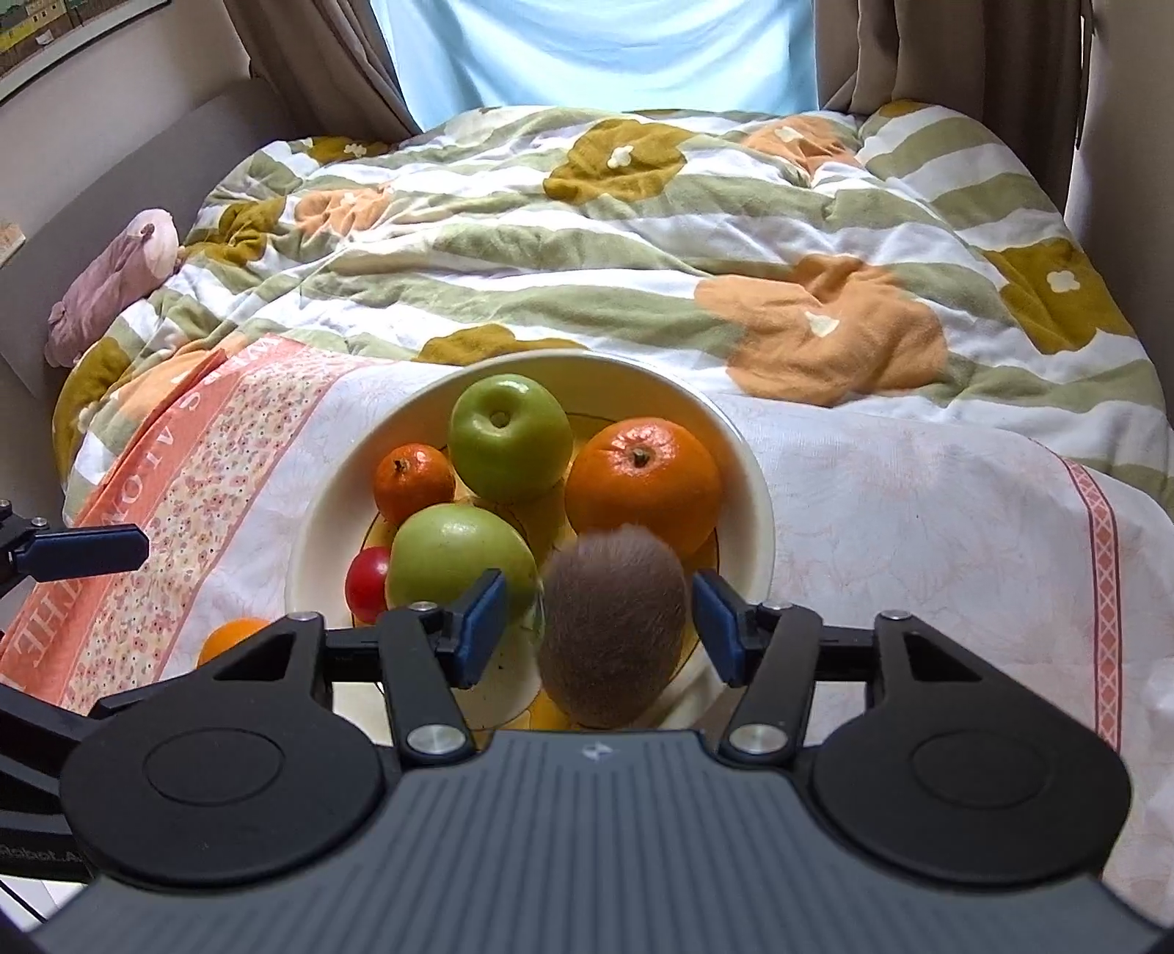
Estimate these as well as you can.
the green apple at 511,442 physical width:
0.051m
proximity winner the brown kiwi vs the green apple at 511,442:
The brown kiwi
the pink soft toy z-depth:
0.768m
